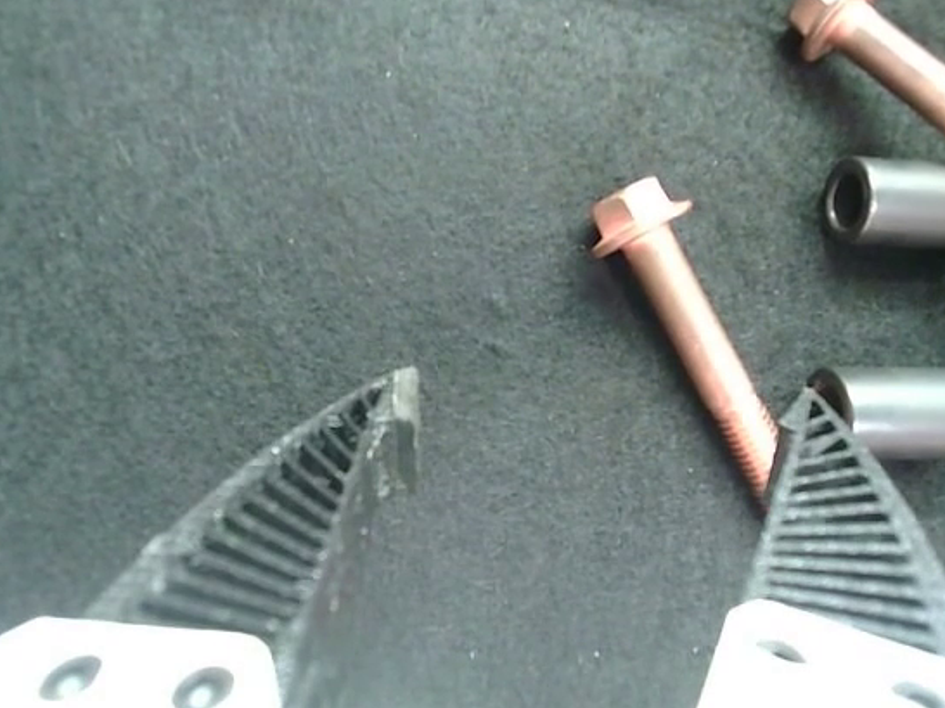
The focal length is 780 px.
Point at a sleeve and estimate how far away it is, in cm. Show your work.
Position in the image: (926, 409)
Edge pixels: (915, 367), (915, 459)
Size in the image = 459 - 367 = 92 px
Physical size ≈ 1.7 cm
Depth = focal length * physical size / size in the image = 780 * 1.7 / 92 = 14.4 cm
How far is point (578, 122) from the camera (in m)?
0.167
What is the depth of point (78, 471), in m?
0.143
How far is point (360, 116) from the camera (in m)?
0.162
